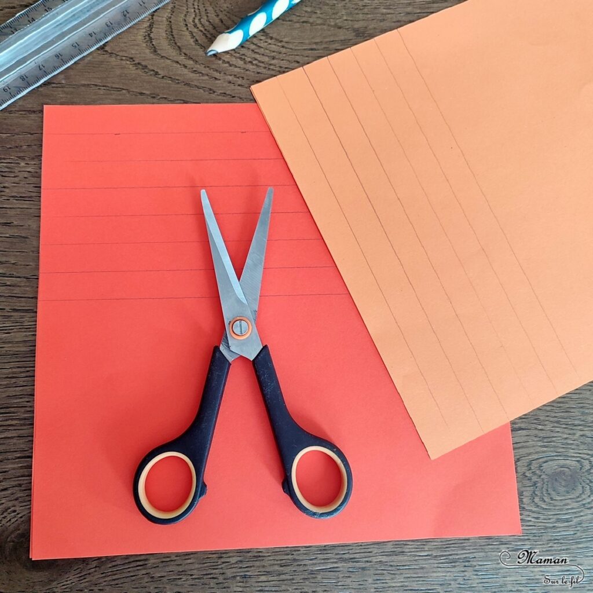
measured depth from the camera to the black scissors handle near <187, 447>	31.7 cm
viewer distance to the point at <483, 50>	35.7 cm
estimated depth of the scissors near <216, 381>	32.1 cm
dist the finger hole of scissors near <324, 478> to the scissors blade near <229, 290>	9.5 cm
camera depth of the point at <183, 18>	35.3 cm
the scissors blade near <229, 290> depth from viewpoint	32.9 cm
